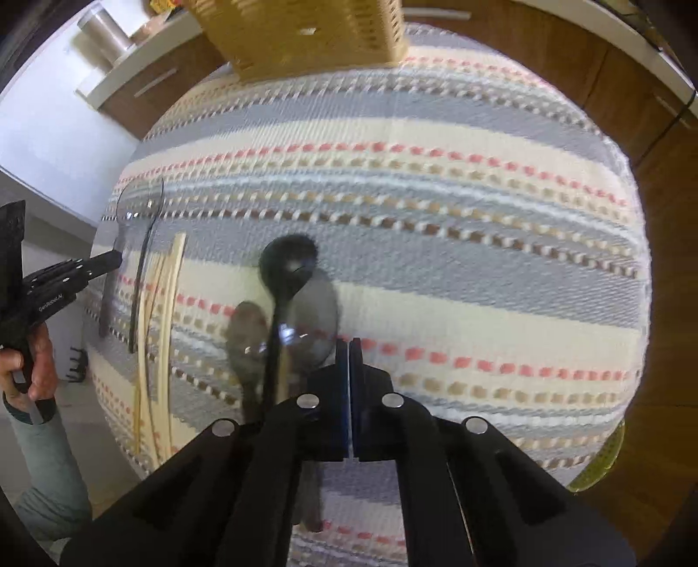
larger camera distance the spot at pixel (319,495) or the spot at pixel (472,100): the spot at pixel (472,100)
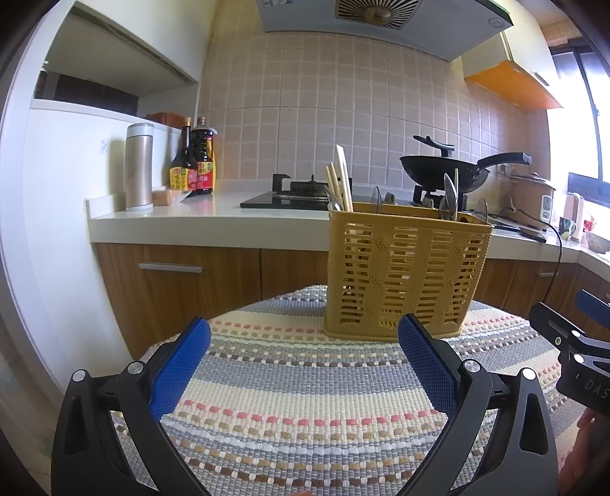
larger camera distance the spot at pixel (139,231) or the spot at pixel (223,180): the spot at pixel (223,180)
